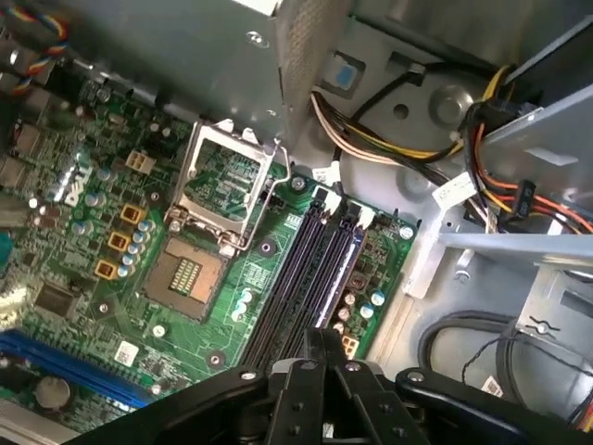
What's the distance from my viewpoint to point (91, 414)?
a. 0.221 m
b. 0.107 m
a
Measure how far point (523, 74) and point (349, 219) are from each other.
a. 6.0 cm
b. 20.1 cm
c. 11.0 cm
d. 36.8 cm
c
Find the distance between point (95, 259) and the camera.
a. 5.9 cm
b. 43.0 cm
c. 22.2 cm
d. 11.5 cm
c
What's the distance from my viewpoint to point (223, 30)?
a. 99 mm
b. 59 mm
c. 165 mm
a
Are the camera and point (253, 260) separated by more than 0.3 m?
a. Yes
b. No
b
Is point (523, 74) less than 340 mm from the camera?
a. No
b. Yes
b
